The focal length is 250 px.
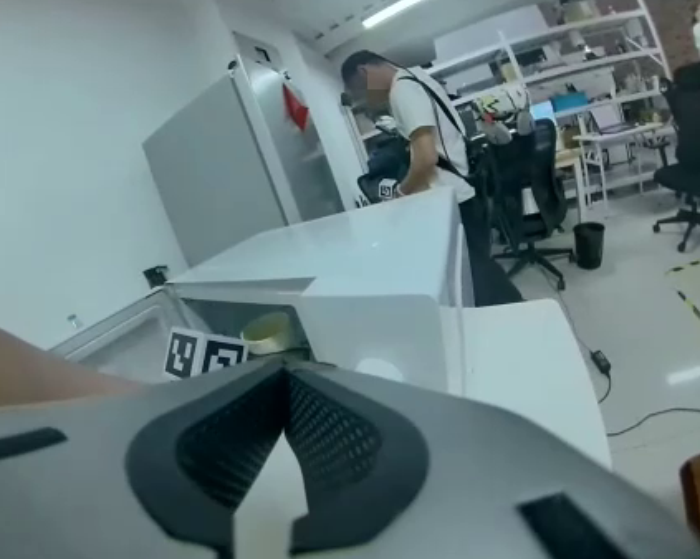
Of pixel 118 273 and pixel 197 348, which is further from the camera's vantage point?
pixel 118 273

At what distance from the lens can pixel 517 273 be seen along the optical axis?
1.856m

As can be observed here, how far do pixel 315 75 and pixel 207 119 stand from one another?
7.920 feet

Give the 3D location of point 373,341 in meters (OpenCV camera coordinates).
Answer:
(0.016, 0.042, 0.176)

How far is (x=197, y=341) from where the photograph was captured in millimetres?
257

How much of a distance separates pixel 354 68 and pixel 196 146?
787mm

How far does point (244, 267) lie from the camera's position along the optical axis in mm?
309

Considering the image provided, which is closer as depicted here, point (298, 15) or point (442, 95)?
point (442, 95)

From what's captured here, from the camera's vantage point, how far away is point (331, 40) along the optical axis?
2305mm

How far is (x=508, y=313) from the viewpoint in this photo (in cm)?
43.4

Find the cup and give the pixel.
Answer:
(270, 334)

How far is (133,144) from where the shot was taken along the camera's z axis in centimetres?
68.7

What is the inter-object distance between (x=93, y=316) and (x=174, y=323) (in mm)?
601

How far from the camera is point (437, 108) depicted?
2.759 ft

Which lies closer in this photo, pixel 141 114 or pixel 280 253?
pixel 280 253

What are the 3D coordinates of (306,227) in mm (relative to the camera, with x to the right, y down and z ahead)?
(-77, -96, 451)

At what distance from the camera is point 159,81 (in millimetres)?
751

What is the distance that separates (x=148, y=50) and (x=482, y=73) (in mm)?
4005
